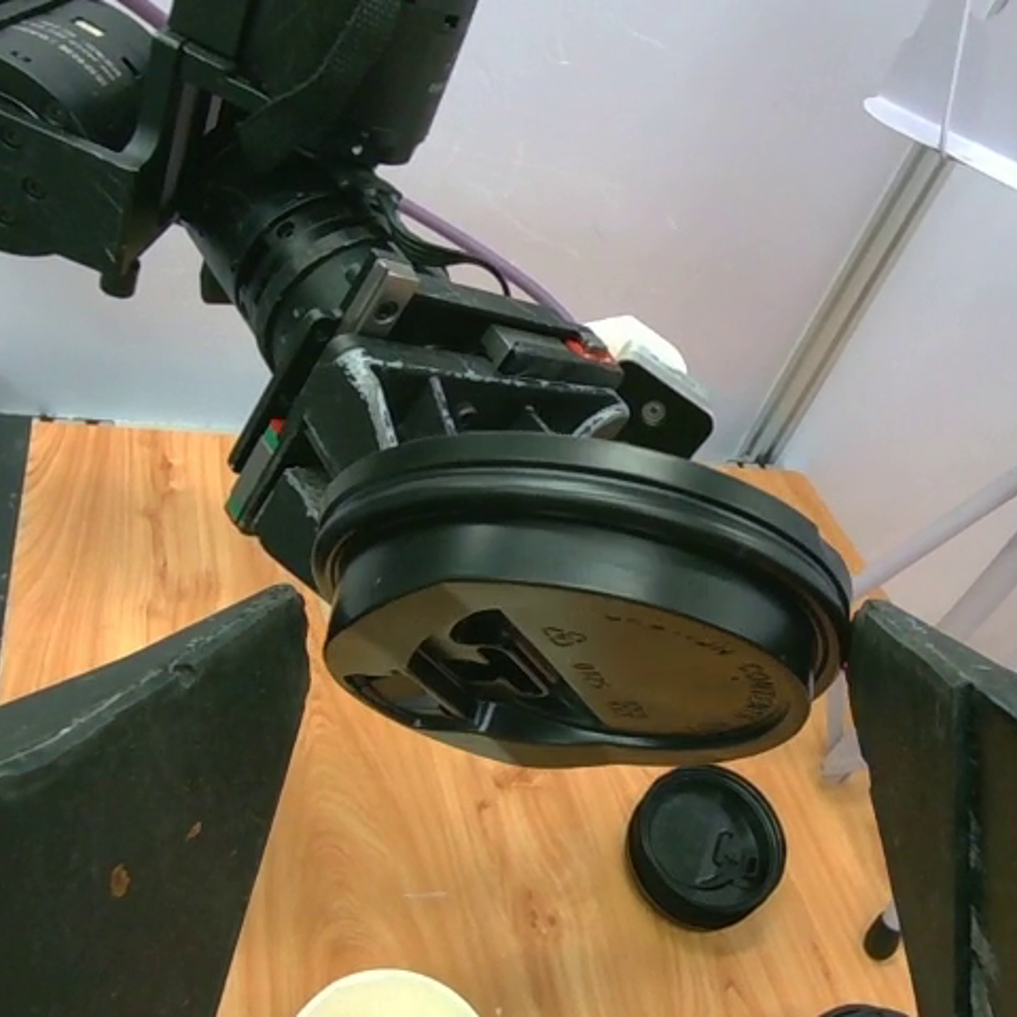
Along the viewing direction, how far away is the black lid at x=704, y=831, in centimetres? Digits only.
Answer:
54.8
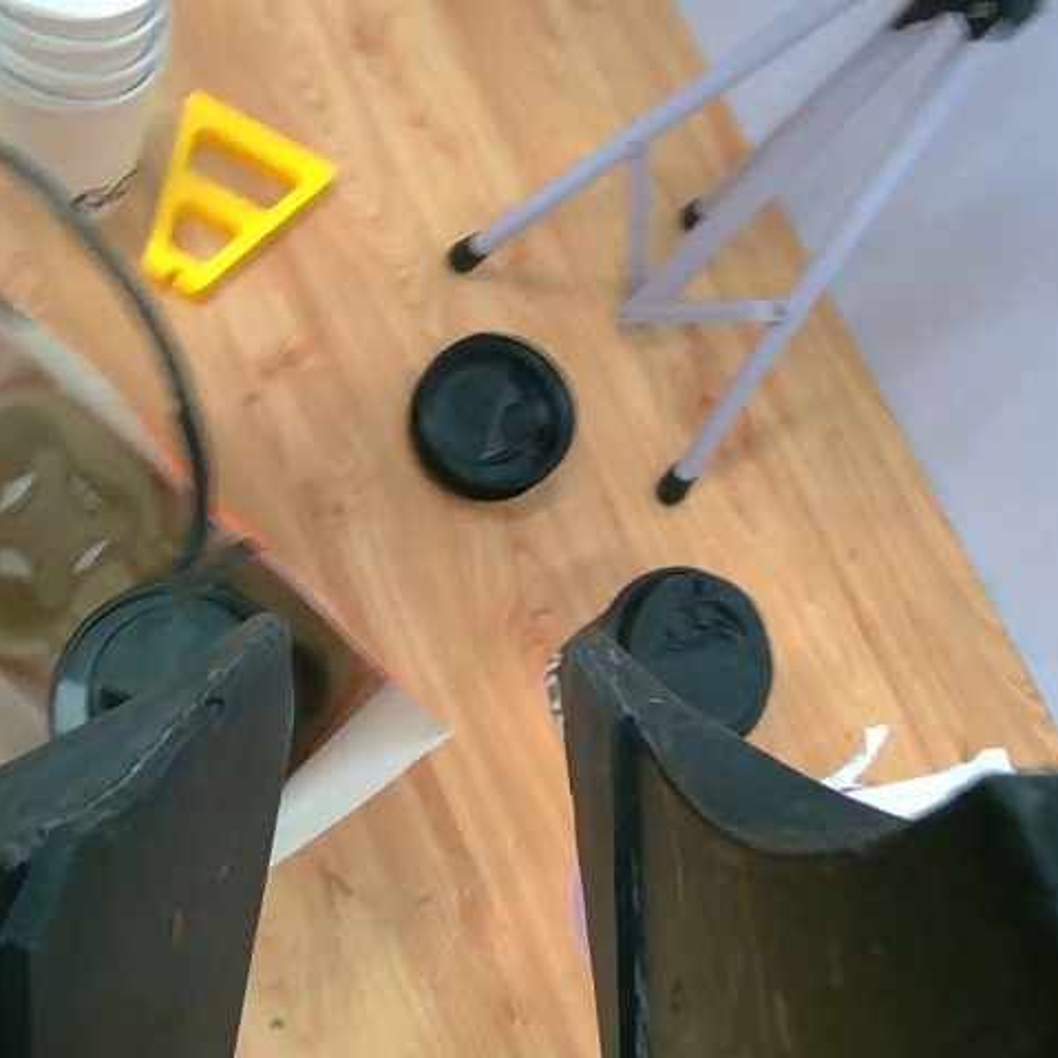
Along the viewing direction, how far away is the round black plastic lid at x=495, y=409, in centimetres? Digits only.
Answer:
54.5
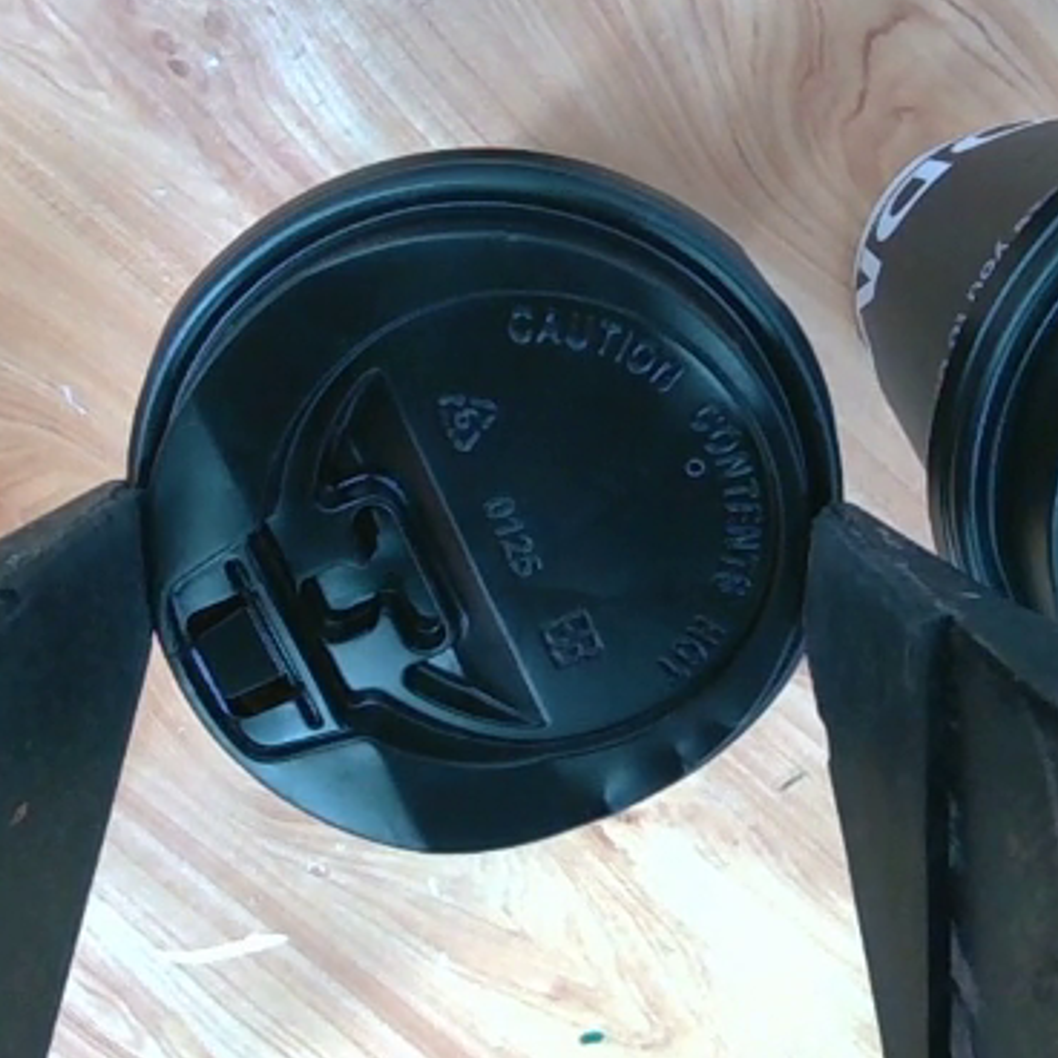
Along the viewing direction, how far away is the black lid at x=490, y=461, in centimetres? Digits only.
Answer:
13.8
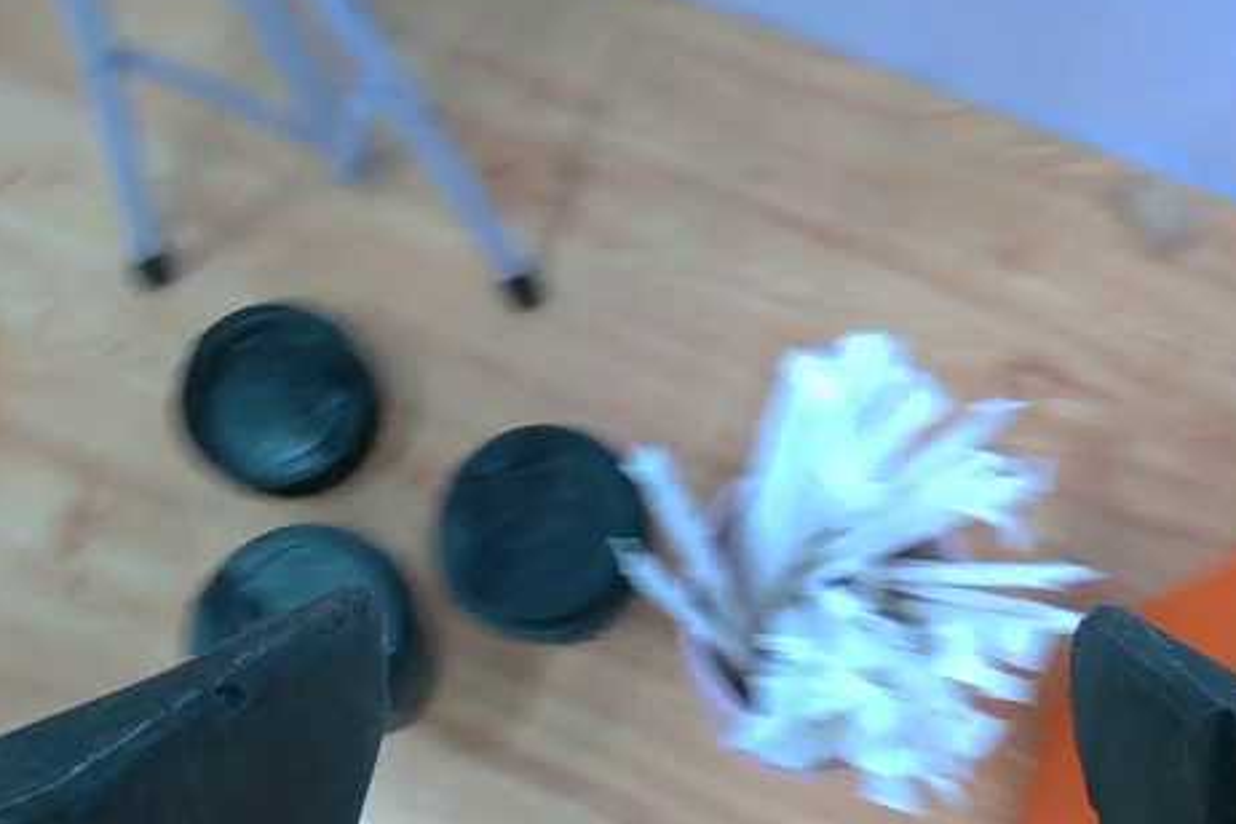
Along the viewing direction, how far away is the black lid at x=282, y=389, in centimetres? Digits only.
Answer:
56.1
